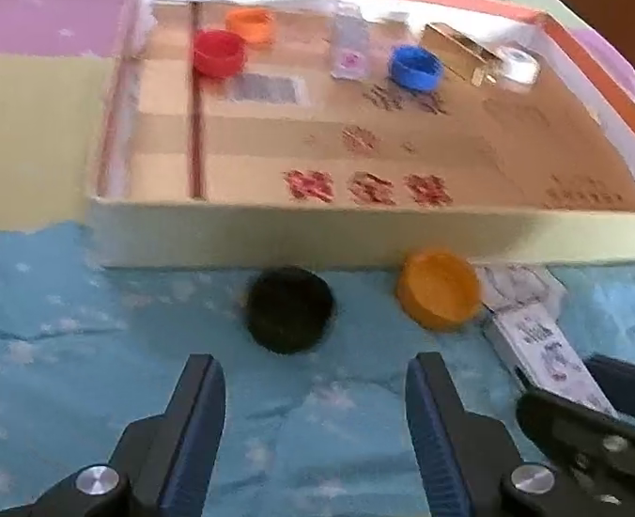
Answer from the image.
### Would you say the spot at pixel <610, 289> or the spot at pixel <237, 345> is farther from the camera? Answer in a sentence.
When the spot at pixel <610, 289> and the spot at pixel <237, 345> are compared by camera distance, the farther is the spot at pixel <610, 289>.

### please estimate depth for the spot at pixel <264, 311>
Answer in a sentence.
Measured from the camera, the spot at pixel <264, 311> is 18.7 centimeters away.

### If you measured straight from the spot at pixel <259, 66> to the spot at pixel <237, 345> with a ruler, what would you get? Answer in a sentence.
Taking depth into account, the spot at pixel <259, 66> and the spot at pixel <237, 345> are 17.2 centimeters apart.

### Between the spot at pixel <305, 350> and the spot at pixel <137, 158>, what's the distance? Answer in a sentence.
Measured point to point, the spot at pixel <305, 350> and the spot at pixel <137, 158> are 11.1 centimeters apart.

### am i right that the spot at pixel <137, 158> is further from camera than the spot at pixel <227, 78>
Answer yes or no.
no

